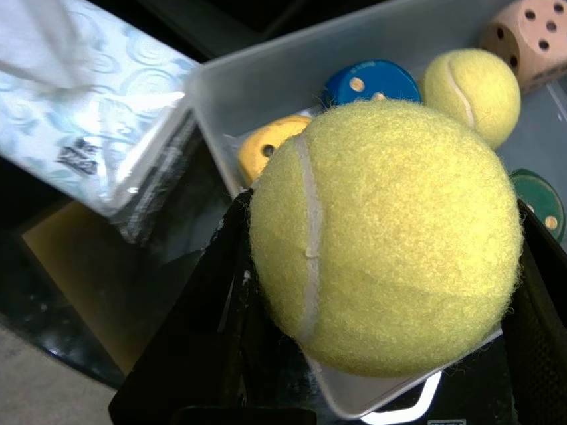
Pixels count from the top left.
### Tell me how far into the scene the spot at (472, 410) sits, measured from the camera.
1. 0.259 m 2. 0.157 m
1

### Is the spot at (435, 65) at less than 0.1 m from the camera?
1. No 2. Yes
1

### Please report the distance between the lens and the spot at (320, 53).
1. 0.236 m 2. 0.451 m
1

